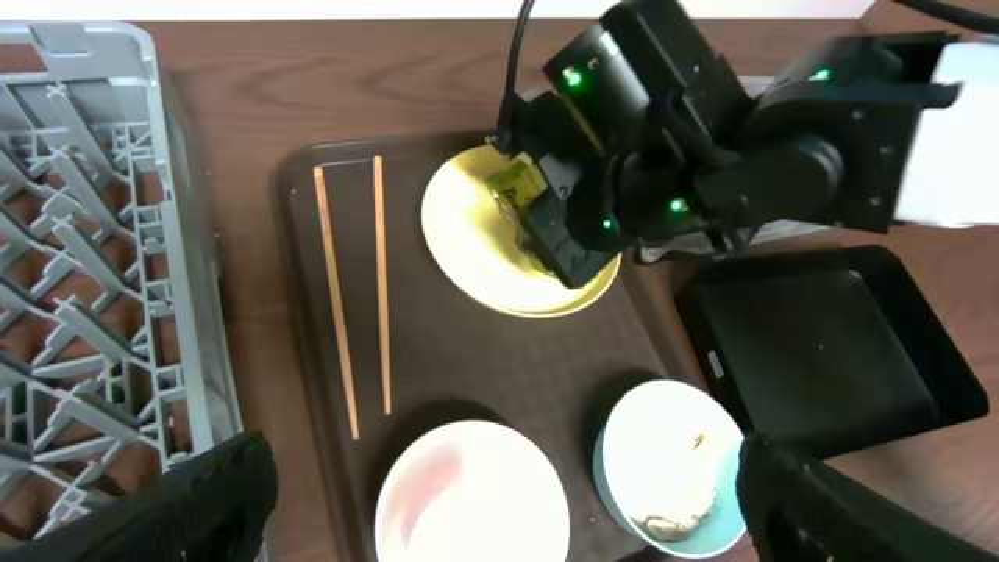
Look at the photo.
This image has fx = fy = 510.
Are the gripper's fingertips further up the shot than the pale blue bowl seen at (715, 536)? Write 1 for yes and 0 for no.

1.

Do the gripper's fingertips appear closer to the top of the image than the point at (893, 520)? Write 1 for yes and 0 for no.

1.

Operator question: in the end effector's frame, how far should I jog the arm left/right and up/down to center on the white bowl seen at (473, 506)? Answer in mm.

Left 19 millimeters / down 217 millimeters.

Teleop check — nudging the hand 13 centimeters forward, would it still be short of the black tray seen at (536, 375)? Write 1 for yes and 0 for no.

1

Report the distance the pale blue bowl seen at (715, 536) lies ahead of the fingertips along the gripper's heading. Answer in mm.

170 millimeters.

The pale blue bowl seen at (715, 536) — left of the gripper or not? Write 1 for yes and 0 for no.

0

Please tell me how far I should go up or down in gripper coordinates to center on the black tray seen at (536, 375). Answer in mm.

Down 177 millimeters.

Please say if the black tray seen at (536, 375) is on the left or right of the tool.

Right.

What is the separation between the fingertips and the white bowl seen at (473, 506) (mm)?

277 millimeters.

